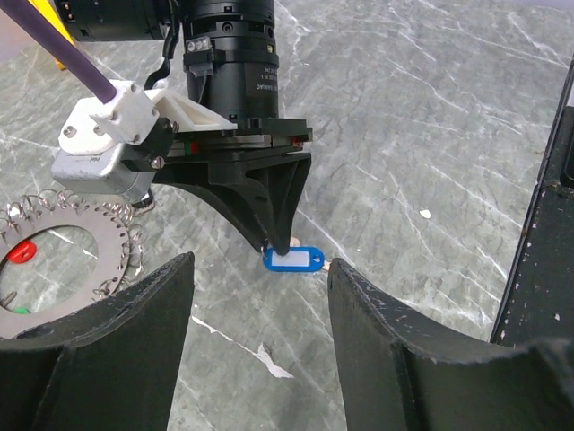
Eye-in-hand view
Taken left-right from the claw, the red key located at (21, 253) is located 22 centimeters left.
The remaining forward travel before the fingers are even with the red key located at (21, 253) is 11 centimeters.
